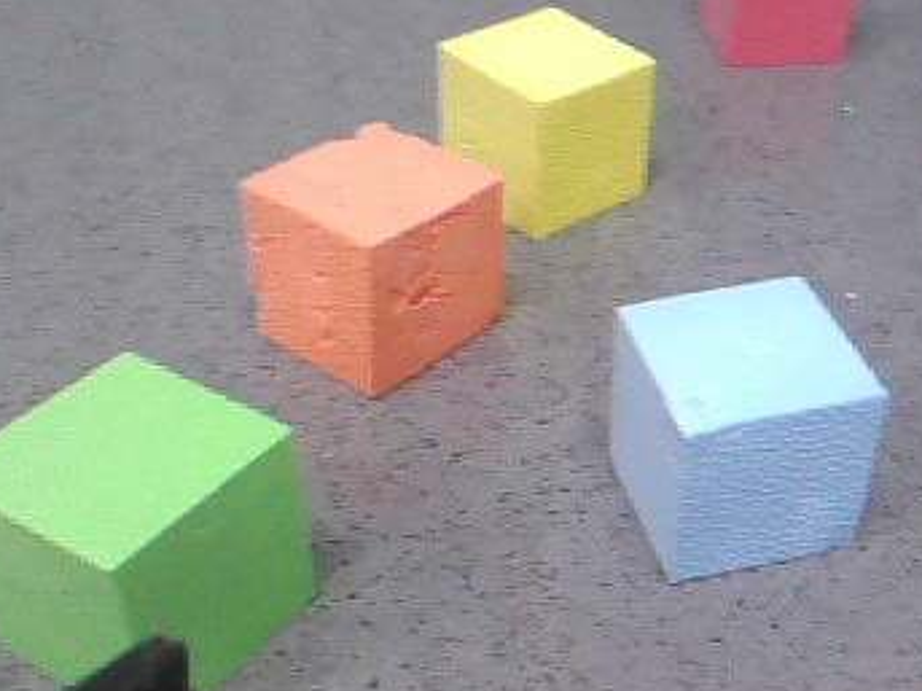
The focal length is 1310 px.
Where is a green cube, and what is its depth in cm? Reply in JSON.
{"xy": [138, 509], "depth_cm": 31.2}
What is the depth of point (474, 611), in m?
0.373
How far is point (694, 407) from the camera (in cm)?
35.4
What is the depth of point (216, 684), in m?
0.348
